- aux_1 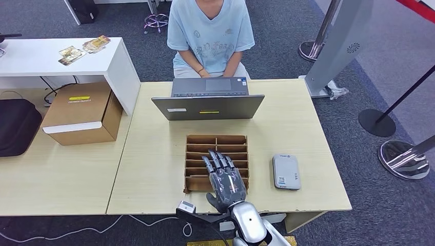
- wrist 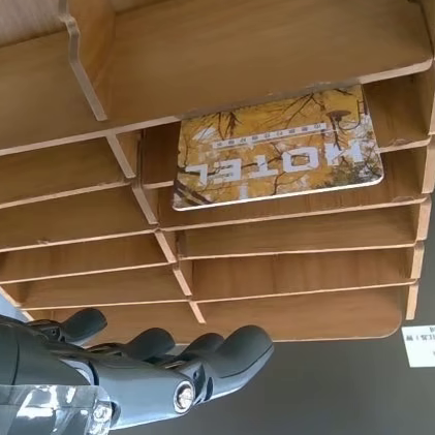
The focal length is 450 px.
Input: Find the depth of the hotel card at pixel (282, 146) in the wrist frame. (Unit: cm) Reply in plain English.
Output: Seen from the camera, the hotel card at pixel (282, 146) in the wrist frame lies at a depth of 11.9 cm.
